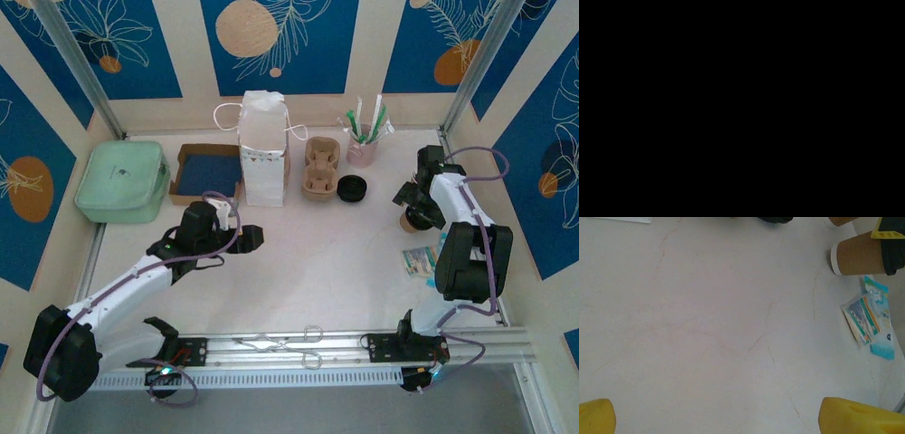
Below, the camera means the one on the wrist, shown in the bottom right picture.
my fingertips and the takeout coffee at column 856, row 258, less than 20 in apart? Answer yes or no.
Yes
